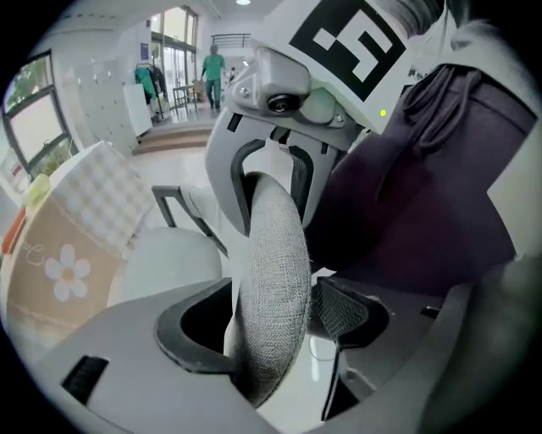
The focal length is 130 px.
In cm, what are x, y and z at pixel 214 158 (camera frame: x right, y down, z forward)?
(-4.6, -4.5, 9.0)

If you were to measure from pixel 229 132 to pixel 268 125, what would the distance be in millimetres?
30

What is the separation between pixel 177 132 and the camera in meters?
1.78

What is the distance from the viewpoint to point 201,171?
140.2cm

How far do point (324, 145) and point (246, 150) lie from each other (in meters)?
0.07

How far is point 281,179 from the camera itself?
1.39 meters

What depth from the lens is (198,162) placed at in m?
1.51

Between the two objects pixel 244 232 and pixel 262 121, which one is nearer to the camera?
pixel 262 121

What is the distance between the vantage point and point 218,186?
0.338ft

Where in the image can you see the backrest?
[269, 255]

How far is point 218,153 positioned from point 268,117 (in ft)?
0.15

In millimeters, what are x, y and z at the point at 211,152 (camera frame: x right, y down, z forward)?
(-48, -50, 88)

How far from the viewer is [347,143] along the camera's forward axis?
0.10 m

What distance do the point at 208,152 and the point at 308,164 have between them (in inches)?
3.40

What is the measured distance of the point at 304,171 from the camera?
0.386 feet

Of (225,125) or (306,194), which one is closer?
(225,125)

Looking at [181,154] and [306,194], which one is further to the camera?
[181,154]

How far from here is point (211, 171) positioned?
96 millimetres
